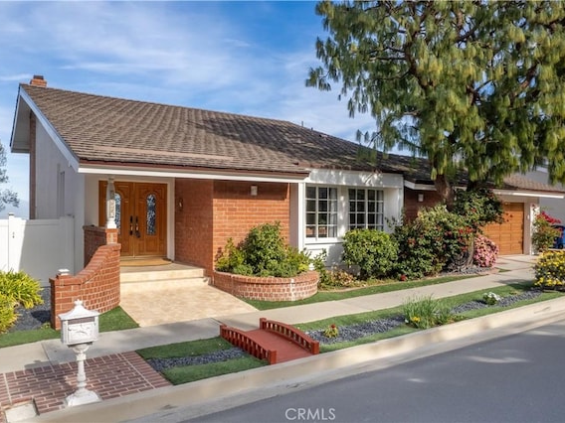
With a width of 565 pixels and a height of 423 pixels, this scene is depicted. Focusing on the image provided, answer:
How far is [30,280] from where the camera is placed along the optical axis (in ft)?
28.8

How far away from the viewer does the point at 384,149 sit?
1217 centimetres

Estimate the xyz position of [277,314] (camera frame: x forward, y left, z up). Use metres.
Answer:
(8.45, 0.10, -1.94)

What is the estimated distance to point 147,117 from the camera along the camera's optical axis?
45.2 feet

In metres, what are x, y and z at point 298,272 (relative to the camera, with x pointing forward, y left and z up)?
(10.25, -0.38, -1.40)

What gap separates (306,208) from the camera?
40.1 feet

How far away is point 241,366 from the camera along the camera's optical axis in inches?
219

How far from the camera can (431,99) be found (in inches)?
426

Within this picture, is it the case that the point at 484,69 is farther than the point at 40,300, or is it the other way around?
the point at 484,69

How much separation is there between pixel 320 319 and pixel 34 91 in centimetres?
1135

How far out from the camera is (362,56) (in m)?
11.6

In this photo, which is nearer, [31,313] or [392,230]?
[31,313]

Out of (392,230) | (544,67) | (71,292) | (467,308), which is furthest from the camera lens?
(392,230)

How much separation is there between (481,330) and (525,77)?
717 cm

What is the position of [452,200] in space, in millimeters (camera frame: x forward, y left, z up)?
(13327, -5058, 340)

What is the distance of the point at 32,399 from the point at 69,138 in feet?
19.6

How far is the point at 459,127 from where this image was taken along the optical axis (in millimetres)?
11357

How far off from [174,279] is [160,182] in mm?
3027

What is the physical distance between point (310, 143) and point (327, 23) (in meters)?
4.13

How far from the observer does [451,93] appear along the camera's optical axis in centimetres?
1029

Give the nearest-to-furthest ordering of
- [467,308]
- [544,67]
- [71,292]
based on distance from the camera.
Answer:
[71,292] < [467,308] < [544,67]

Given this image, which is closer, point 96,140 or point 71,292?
point 71,292

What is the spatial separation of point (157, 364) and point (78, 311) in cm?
152
